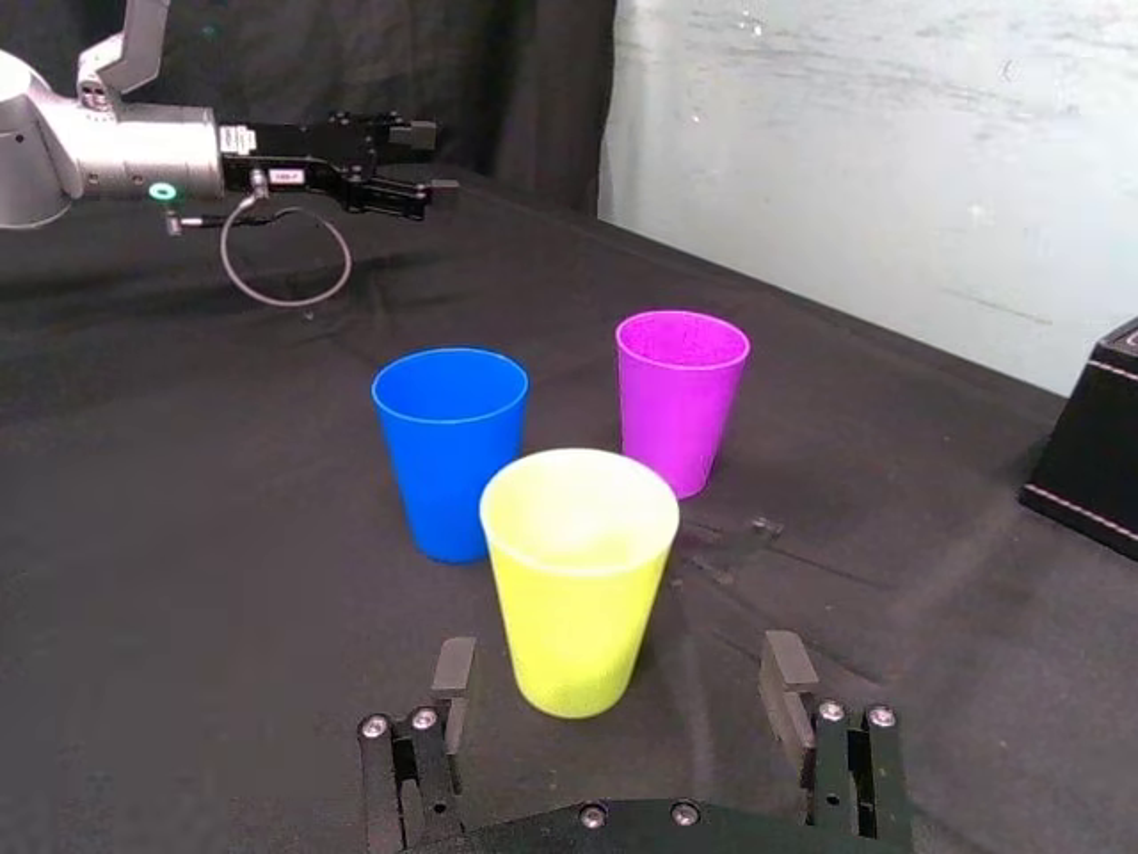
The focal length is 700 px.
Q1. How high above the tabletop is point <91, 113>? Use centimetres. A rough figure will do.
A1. Approximately 15cm.

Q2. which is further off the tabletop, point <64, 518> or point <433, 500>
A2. Point <433, 500>.

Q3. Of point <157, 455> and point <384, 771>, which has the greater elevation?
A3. Point <384, 771>.

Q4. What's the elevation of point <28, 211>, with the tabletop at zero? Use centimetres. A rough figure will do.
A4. Approximately 10cm.

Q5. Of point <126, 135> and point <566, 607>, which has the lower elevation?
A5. Point <566, 607>.

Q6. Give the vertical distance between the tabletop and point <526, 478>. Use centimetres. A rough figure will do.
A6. Approximately 8cm.

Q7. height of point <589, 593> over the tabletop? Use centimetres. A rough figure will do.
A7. Approximately 8cm.

